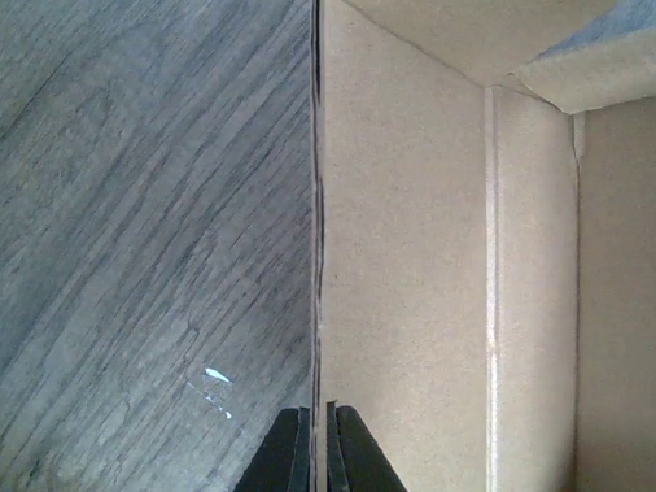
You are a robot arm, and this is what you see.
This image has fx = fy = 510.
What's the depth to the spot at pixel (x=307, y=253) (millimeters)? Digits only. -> 212
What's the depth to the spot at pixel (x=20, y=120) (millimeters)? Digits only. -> 221
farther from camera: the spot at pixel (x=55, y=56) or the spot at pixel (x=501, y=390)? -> spot at pixel (x=55, y=56)
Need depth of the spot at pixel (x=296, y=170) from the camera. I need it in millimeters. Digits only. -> 213
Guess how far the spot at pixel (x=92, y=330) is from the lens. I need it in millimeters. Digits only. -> 219
